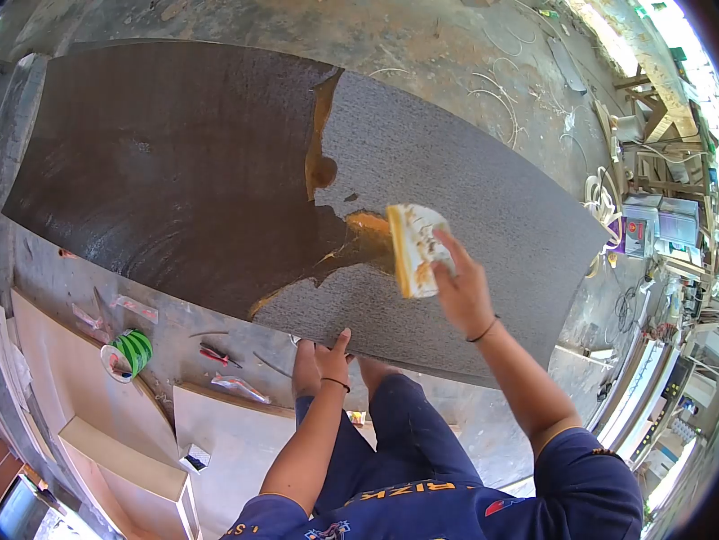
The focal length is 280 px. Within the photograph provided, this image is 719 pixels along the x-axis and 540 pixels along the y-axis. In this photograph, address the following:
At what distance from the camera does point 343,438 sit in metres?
0.540

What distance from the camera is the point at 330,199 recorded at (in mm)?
499

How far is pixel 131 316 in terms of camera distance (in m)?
0.913

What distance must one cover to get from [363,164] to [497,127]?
3.168 feet

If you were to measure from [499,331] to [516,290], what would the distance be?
368 millimetres

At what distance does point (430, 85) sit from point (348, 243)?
2.993 feet

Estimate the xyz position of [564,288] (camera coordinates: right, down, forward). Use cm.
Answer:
(61.3, 5.7, 65.7)

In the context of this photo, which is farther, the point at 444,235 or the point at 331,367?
the point at 331,367

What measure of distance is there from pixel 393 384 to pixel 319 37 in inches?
50.51

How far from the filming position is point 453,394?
1.288 metres

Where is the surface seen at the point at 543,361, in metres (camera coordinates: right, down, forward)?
(0.584, 0.285, 0.697)

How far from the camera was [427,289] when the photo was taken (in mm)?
421

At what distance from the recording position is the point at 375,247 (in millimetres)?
536

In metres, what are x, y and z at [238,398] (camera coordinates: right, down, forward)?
(-0.525, 0.576, 1.056)

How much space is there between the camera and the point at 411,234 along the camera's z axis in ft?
1.352

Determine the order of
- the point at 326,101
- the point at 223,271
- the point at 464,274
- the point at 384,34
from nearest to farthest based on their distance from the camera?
the point at 464,274
the point at 326,101
the point at 223,271
the point at 384,34

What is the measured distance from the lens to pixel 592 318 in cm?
144.8

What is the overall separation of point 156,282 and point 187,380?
84.0 cm

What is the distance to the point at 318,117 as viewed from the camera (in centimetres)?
44.0

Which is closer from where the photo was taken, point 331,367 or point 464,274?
point 464,274

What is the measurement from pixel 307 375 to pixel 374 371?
19.0 cm

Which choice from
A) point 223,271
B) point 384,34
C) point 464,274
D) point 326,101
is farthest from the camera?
point 384,34

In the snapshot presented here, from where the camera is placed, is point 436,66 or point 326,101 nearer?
point 326,101
